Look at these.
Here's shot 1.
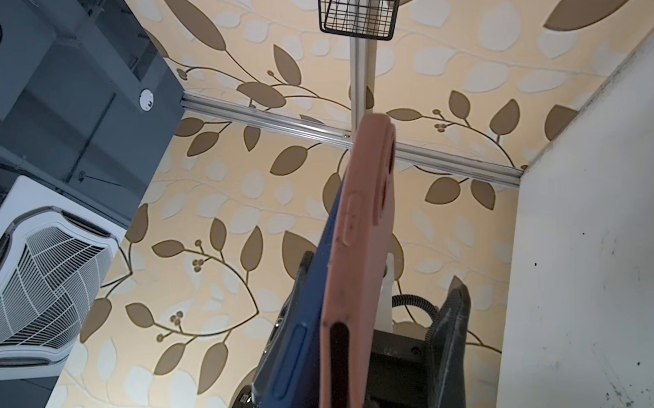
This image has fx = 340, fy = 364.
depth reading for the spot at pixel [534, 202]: 68 cm.
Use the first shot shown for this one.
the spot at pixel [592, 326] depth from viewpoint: 41 cm.
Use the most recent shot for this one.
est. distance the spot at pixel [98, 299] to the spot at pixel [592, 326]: 100 cm.
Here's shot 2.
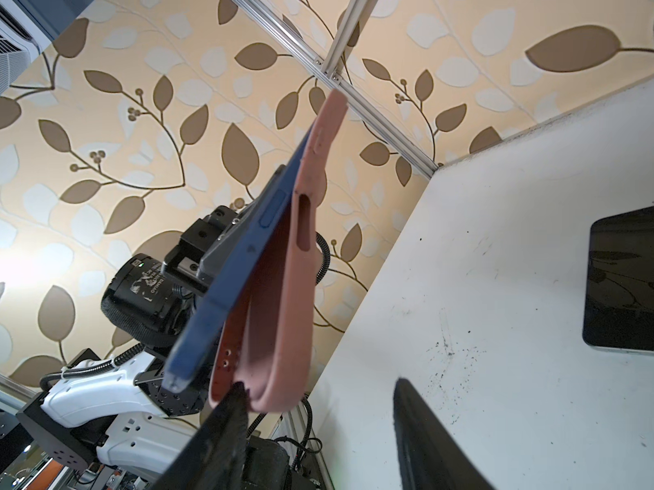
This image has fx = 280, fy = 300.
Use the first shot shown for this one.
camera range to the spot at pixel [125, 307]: 83 cm.
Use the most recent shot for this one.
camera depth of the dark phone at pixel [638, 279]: 27 cm.
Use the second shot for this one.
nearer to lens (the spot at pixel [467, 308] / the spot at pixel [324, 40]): The spot at pixel [467, 308].
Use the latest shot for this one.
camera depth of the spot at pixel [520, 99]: 55 cm.
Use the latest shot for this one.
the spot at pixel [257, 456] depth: 42 cm.
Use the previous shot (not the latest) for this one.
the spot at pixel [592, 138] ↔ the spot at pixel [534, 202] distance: 18 cm.
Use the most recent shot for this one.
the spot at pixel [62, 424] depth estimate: 35 cm.
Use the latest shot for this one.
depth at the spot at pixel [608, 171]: 36 cm.
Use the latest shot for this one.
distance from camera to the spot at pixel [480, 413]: 33 cm.
